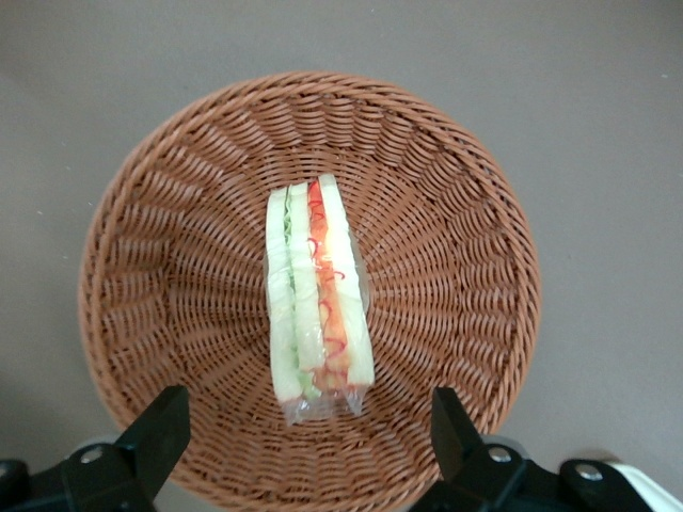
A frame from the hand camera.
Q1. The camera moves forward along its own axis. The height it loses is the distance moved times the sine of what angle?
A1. 85°

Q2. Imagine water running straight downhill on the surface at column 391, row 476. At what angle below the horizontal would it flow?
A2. 54°

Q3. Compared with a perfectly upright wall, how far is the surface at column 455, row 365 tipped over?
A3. 29°

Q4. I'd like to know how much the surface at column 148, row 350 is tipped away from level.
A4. 57°

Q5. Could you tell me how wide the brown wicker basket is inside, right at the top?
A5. 26.8 centimeters

